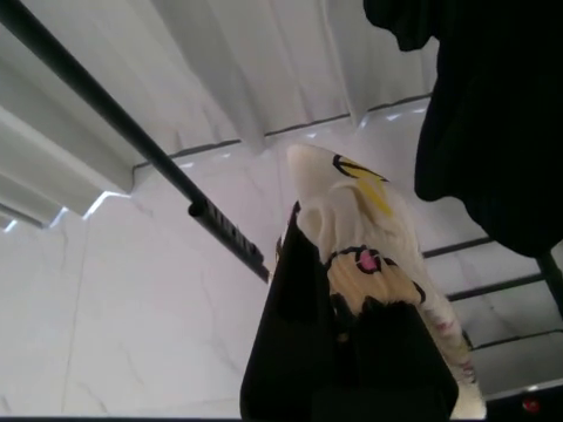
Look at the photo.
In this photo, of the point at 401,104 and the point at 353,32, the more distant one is the point at 401,104.
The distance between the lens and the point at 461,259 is 1.11 m.
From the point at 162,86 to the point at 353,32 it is 0.61 m.
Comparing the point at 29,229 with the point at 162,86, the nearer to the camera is the point at 162,86.
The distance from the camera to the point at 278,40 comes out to 1.09 m.
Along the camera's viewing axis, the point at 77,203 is 1.50 m out.
